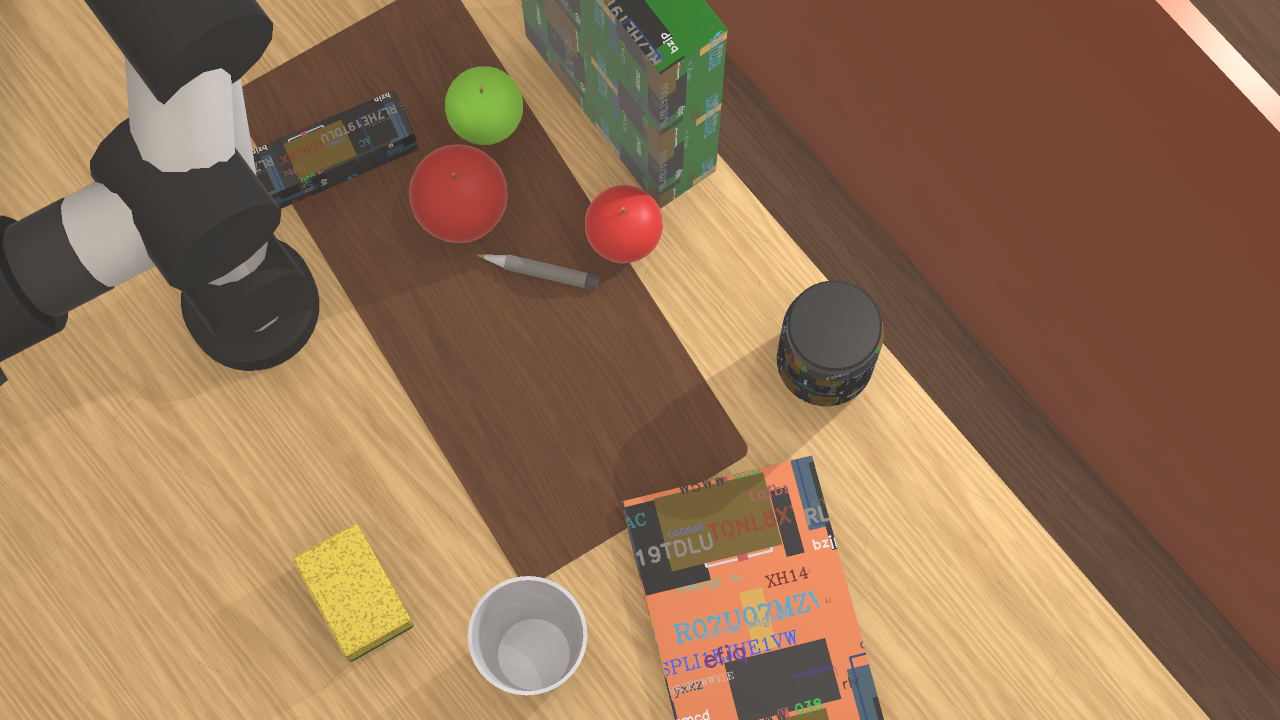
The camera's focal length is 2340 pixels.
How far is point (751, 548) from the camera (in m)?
1.845
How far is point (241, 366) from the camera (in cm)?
188.1
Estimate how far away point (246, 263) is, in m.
1.728
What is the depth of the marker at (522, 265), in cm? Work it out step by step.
True size: about 10.2 cm
Opposite edges: (477, 255), (598, 283)
Size in pixels = sqrt((598 - 477)^2 + (283 - 255)^2) = 124 px
Depth = focal length * true size / size in pixels = 2340 * 10.2 / 124 = 192.5 cm
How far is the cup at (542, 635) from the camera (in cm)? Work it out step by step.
True size: about 8.9 cm
Opposite edges: (468, 635), (586, 635)
Size in pixels = 586 - 468 = 118 px
Depth = focal length * true size / size in pixels = 2340 * 8.9 / 118 = 176.5 cm
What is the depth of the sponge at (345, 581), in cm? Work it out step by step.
True size: about 9.4 cm
Opposite edges: (323, 540), (381, 644)
Size in pixels = sqrt((381 - 323)^2 + (644 - 540)^2) = 119 px
Depth = focal length * true size / size in pixels = 2340 * 9.4 / 119 = 184.8 cm
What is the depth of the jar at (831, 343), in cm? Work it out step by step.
True size: about 7.6 cm
Opposite edges: (782, 327), (876, 358)
Size in pixels = sqrt((876 - 782)^2 + (358 - 327)^2) = 99 px
Depth = focal length * true size / size in pixels = 2340 * 7.6 / 99 = 179.6 cm
